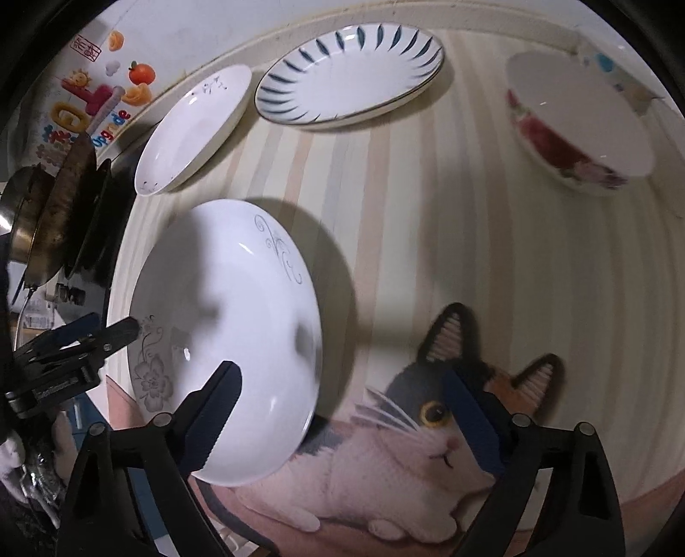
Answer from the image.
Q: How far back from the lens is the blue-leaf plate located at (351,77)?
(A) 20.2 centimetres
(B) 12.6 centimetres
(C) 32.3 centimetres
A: A
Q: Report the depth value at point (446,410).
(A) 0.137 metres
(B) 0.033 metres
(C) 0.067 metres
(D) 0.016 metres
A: A
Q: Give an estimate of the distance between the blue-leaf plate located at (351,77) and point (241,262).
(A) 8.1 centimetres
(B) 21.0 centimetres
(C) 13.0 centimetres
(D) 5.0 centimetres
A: B
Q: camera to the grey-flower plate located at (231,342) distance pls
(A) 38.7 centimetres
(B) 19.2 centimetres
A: B
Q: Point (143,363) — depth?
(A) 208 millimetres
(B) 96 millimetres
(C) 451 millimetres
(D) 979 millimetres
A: A
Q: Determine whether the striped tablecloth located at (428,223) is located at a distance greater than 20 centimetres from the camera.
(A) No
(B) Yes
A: A
